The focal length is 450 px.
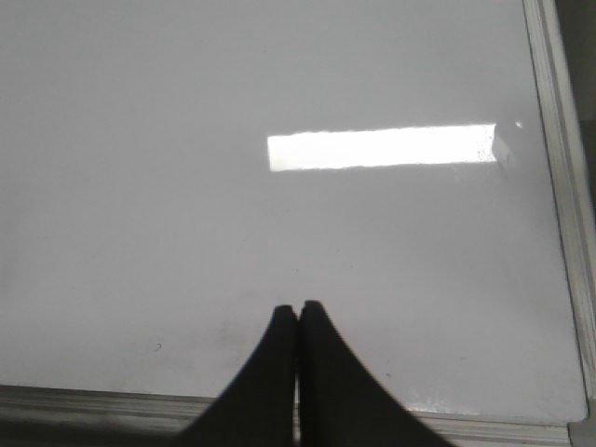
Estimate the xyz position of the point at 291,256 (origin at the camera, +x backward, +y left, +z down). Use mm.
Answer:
(-269, 6, 25)

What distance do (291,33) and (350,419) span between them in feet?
0.985

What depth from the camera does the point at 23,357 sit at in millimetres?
269

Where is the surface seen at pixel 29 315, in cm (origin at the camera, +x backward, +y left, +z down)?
(-27.8, 16.4, 6.1)

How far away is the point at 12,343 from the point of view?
27.3 centimetres

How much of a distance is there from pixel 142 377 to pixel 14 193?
0.157m

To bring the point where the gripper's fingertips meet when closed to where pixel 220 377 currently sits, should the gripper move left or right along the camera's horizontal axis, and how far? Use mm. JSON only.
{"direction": "left", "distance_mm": 45}

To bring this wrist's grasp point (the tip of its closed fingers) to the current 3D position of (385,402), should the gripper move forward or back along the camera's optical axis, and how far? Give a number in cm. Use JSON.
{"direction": "back", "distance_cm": 4.5}

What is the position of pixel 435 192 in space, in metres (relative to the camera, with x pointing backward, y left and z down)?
(-0.271, -0.079, -0.013)

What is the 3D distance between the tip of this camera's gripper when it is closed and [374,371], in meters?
0.139

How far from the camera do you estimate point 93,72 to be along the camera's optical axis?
333mm

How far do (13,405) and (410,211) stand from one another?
250 millimetres

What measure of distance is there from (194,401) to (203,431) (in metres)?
0.200

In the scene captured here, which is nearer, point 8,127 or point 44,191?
point 44,191

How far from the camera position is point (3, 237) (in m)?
0.298

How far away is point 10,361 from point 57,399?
0.040m

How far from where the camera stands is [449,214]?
26.5cm

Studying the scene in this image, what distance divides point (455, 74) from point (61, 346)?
29.3cm

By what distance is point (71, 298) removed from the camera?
0.278 metres

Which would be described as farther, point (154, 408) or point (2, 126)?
point (2, 126)

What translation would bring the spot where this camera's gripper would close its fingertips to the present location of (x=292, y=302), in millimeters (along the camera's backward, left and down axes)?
(-143, 6, 19)

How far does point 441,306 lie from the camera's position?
248mm

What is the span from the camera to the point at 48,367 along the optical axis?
26.5 cm

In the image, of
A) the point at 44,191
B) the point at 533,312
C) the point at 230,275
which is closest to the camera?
the point at 533,312

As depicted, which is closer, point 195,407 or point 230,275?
point 195,407

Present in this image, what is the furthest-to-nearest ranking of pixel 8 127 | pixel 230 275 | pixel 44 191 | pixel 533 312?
pixel 8 127, pixel 44 191, pixel 230 275, pixel 533 312

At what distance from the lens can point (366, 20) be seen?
0.317 m
